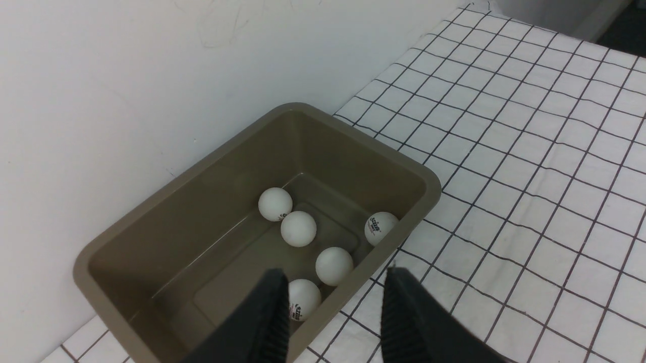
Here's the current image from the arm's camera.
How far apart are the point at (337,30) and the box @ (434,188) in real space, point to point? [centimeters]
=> 26.2
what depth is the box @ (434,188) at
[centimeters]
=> 44.1
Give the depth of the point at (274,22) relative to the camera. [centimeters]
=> 49.3
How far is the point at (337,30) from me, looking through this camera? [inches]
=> 23.0
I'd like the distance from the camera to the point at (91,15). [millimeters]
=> 348
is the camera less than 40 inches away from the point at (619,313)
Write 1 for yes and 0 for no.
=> 1
